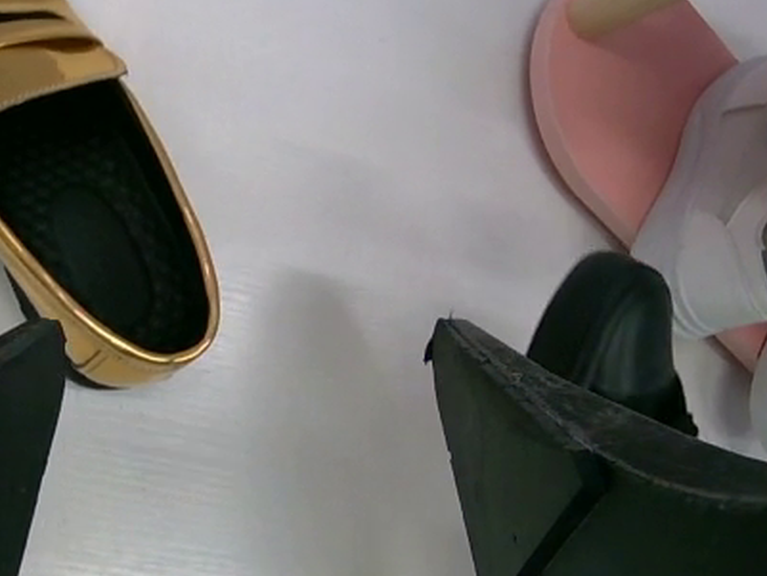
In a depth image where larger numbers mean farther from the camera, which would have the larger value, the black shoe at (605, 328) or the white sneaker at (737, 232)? The white sneaker
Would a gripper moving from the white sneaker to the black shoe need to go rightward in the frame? No
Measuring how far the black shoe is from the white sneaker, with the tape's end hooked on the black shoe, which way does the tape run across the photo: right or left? Right
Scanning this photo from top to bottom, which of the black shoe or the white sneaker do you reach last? The black shoe
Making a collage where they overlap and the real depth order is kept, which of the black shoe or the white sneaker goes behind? The white sneaker
